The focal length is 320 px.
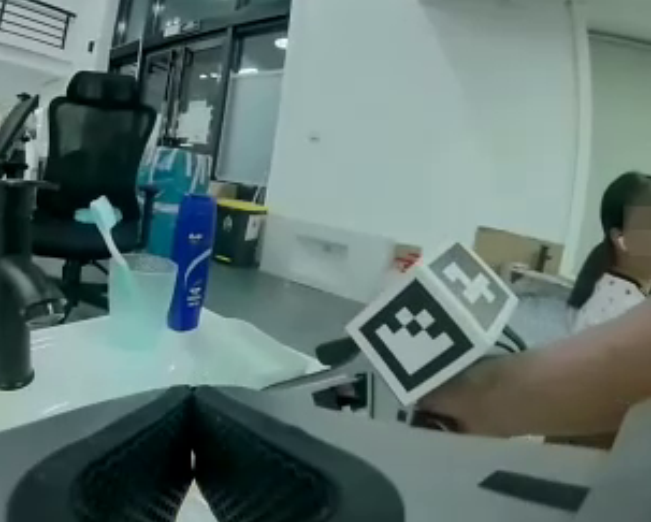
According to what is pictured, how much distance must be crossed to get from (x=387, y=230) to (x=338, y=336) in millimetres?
1033

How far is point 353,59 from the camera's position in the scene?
2475mm

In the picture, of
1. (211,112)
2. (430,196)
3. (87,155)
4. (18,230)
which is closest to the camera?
(18,230)

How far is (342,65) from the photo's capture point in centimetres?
250.3

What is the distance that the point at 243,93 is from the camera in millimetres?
3187

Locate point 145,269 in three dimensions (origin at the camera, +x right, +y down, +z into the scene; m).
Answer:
(-0.202, 0.013, 0.332)

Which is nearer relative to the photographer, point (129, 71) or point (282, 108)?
point (282, 108)

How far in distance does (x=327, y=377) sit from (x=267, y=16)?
3.720 meters

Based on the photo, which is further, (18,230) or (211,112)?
(211,112)

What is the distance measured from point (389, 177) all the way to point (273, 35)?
6.694 feet

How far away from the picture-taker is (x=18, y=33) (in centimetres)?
273.3

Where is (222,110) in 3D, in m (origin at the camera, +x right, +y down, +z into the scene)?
(-1.042, -1.679, 3.253)

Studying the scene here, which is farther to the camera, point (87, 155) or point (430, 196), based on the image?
point (430, 196)

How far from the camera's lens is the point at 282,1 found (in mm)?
2791

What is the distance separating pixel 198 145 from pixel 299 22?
1.750 meters

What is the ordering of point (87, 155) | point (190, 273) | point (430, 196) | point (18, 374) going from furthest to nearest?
point (430, 196)
point (87, 155)
point (190, 273)
point (18, 374)

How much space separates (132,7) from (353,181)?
476.1 cm

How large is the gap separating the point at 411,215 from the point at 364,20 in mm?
1603

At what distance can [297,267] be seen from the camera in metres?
2.705

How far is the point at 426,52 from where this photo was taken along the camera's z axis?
90.55 inches

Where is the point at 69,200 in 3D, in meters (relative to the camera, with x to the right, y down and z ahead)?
(-1.036, -0.246, 1.039)

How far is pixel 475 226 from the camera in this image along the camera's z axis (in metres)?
2.395

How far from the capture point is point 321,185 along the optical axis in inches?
106.44
